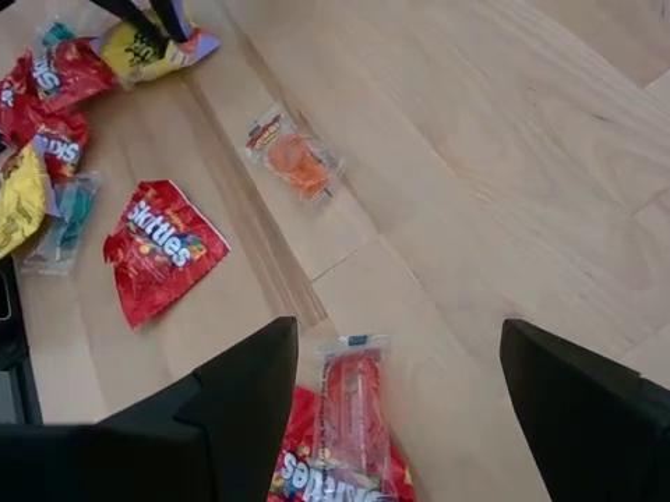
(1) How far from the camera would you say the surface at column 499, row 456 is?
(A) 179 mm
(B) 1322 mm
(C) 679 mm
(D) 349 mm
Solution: A
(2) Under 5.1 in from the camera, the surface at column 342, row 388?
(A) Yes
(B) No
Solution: B
